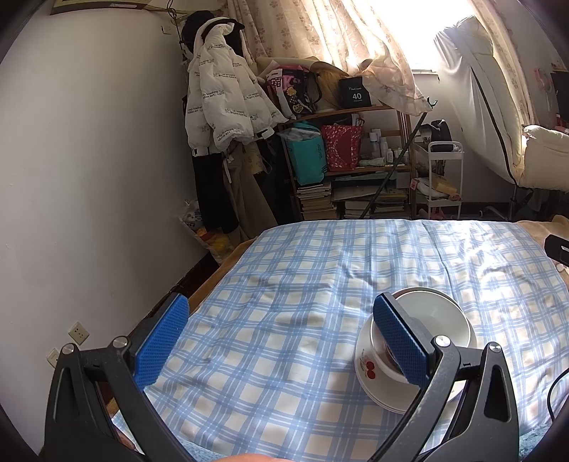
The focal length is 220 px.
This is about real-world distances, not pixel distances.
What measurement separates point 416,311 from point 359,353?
0.093 m

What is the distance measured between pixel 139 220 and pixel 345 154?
1124 mm

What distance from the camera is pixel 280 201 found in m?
1.321

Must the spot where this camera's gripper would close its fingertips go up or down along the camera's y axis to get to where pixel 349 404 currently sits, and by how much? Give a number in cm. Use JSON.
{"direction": "down", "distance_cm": 18.9}

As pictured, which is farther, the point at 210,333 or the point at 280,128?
the point at 280,128

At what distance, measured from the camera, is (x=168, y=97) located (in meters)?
1.043

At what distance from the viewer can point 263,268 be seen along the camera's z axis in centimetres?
53.4

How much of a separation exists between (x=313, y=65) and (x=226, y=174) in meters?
0.747

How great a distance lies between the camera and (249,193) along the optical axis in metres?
1.195

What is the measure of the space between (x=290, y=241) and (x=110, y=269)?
88.6cm

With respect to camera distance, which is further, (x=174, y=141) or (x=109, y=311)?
(x=174, y=141)

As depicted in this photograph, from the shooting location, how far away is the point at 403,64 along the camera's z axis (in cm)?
71.1

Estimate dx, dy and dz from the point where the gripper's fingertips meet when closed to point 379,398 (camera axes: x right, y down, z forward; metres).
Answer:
(0.111, 0.153, 0.045)

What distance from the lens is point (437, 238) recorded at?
44.5 cm

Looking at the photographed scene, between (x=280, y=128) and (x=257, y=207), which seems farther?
(x=257, y=207)

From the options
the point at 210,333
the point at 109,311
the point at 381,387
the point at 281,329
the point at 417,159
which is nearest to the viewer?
the point at 381,387

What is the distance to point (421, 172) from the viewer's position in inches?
39.53

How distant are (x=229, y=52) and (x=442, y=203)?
1.281m

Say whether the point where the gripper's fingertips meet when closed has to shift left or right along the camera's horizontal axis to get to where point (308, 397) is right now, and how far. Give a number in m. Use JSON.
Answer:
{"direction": "right", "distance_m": 0.037}

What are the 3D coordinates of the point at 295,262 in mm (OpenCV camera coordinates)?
(32, 73, 506)

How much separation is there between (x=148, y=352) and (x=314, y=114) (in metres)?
1.174

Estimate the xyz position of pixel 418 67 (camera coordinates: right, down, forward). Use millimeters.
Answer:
(807, -967, 823)

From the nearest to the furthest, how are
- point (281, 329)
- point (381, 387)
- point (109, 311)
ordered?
point (381, 387)
point (281, 329)
point (109, 311)

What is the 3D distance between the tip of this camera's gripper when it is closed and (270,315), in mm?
279

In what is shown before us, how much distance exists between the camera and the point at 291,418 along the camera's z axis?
20.5cm

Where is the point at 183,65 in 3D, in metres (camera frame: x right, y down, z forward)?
(-0.673, -1.138, 1.076)

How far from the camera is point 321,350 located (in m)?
0.294
